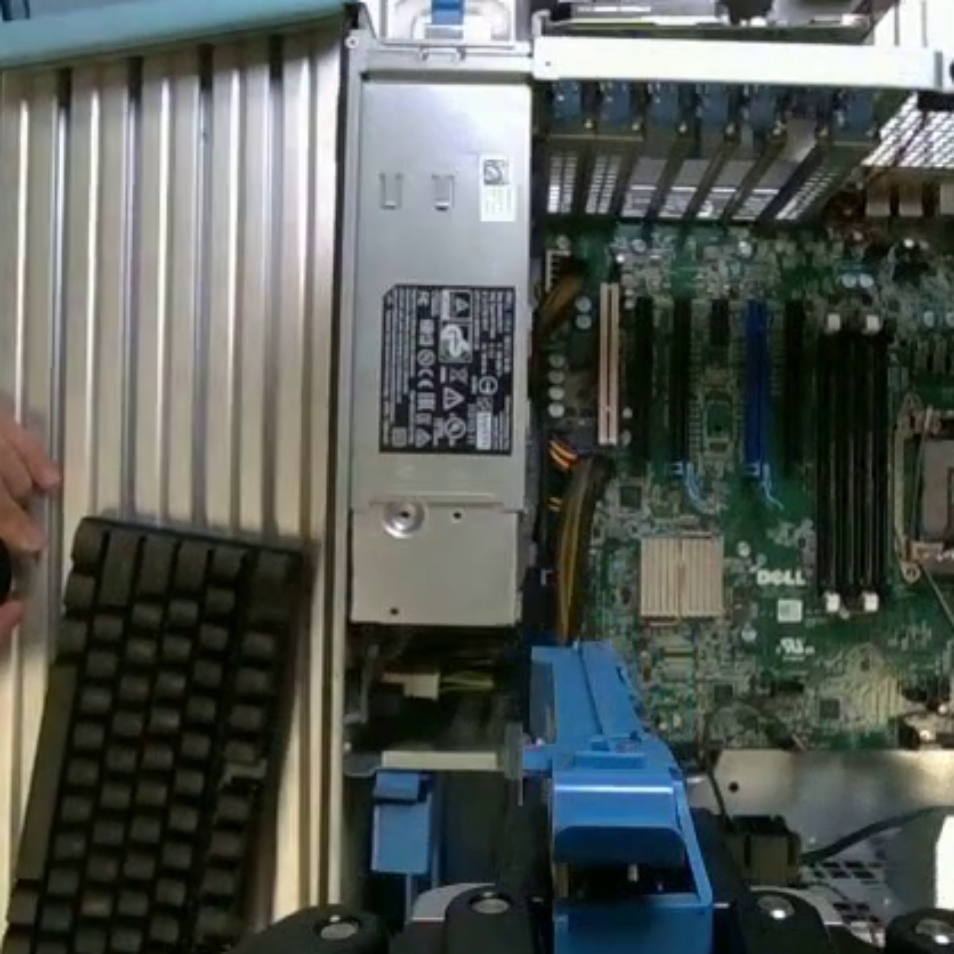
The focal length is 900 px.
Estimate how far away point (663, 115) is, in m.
0.373
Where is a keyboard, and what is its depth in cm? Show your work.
Position in the image: (163, 706)
Edges: (34, 767), (266, 807)
Size in pixels = sqrt((266 - 34)^2 + (807 - 767)^2) = 235 px
Real size: about 12.1 cm
Distance = focal length * real size / size in pixels = 900 * 12.1 / 235 = 46.3 cm
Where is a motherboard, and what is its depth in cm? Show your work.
Position in the image: (852, 421)
Edges: (829, 224), (834, 747)
Size in pixels = sqrt((834 - 829)^2 + (747 - 224)^2) = 523 px
Real size: about 28.7 cm
Distance = focal length * real size / size in pixels = 900 * 28.7 / 523 = 49.4 cm
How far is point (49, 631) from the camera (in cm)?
49.8
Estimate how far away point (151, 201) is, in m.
0.505
